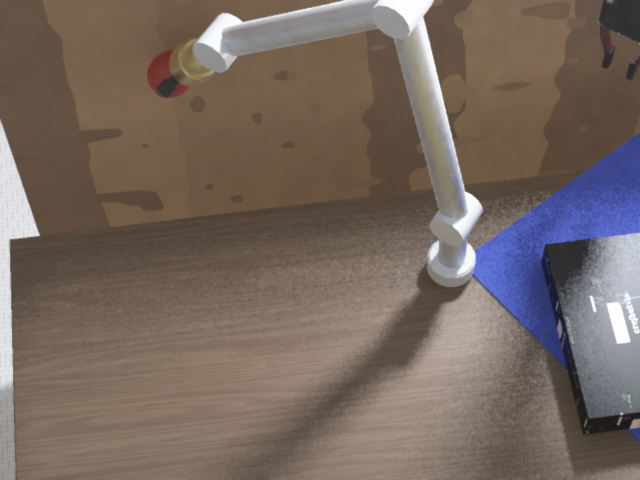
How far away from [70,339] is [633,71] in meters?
0.930

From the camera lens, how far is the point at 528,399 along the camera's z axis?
217.8 centimetres

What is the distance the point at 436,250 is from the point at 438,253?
0.056 feet

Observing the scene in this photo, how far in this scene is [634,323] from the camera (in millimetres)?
2175

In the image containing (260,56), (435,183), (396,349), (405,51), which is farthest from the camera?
(260,56)

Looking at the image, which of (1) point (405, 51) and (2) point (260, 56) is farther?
(2) point (260, 56)

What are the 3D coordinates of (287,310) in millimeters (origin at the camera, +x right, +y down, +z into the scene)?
(-50, 107, 2262)

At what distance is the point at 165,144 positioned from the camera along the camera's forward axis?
8.473 feet

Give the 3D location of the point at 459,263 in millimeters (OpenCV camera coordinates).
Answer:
(211, 36, 2246)

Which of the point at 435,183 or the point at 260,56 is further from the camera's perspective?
the point at 260,56

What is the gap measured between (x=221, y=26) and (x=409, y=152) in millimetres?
748

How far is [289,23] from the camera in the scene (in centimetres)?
194.3

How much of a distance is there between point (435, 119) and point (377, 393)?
0.444 metres

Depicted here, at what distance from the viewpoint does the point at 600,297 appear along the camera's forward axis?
2.198 meters

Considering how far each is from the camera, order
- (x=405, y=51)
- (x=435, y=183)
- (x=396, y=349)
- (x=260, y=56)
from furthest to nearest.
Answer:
(x=260, y=56) → (x=396, y=349) → (x=435, y=183) → (x=405, y=51)

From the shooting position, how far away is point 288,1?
2.305 metres

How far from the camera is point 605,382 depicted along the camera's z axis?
212.6cm

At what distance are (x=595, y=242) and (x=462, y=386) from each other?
0.302 m

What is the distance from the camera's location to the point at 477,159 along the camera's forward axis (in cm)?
275.2

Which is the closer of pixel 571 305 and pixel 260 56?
pixel 571 305

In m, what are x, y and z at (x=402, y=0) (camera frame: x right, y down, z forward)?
(0.101, -0.294, 1.821)

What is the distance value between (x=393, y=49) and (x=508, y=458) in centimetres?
71.6

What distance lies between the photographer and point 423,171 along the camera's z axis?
2.762 m
